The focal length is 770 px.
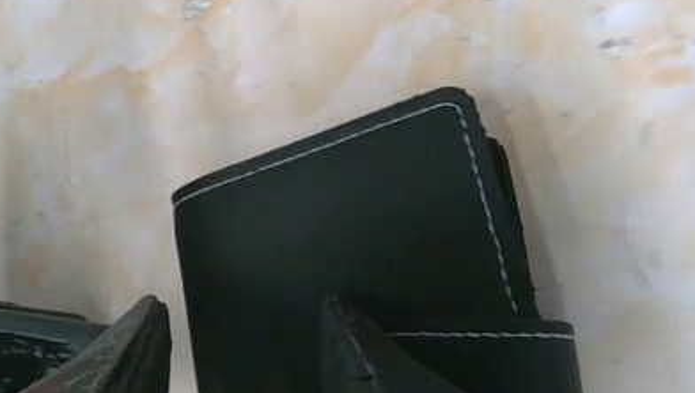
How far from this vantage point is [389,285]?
0.149 metres

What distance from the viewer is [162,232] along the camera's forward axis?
0.633 feet

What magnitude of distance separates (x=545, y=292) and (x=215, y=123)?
0.290ft

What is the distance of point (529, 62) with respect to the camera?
16.0 centimetres

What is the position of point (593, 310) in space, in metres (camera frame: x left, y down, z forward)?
(-0.046, 0.022, 0.150)

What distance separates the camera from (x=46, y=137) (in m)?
0.214

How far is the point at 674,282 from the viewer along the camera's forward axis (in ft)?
0.475

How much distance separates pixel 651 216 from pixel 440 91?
45mm

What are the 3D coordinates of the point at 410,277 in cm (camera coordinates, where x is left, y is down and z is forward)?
(-1.1, 1.5, 14.7)

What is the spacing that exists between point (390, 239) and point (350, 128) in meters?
0.024

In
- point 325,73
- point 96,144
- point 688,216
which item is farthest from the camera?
point 96,144

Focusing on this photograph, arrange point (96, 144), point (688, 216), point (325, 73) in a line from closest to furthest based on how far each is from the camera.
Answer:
point (688, 216)
point (325, 73)
point (96, 144)

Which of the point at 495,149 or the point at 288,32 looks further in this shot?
the point at 288,32

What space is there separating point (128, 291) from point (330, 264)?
0.227 ft

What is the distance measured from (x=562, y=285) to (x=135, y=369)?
0.086 meters

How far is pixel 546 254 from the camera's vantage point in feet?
0.505

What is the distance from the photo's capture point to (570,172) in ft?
0.506

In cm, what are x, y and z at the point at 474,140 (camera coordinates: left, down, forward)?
(-2.3, -1.0, 14.7)

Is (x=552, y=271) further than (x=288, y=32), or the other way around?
(x=288, y=32)

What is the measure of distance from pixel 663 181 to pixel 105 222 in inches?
5.31

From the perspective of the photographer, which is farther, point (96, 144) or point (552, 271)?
point (96, 144)

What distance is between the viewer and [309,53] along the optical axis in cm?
18.1

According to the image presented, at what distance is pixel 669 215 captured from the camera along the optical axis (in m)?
0.146
